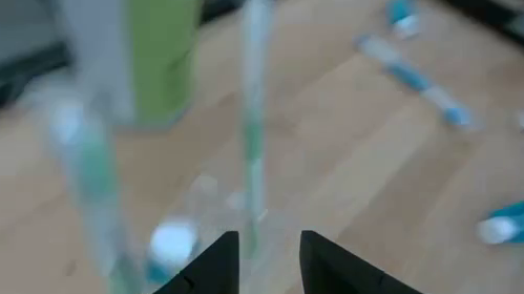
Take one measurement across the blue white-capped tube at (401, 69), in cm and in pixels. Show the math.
Actual size: about 18.7 cm
Edges: (361, 36), (469, 125)
Size in the image = sqrt((469 - 361)^2 + (125 - 36)^2) = 140 px
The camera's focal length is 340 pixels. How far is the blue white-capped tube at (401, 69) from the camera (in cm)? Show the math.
Distance = focal length * actual size / size in the image = 340 * 18.7 / 140 = 45.4 cm
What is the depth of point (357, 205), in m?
0.326
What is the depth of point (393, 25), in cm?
51.2
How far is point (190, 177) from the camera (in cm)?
31.4
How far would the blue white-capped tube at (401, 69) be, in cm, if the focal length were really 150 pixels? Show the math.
Distance = focal length * actual size / size in the image = 150 * 18.7 / 140 = 20.0 cm
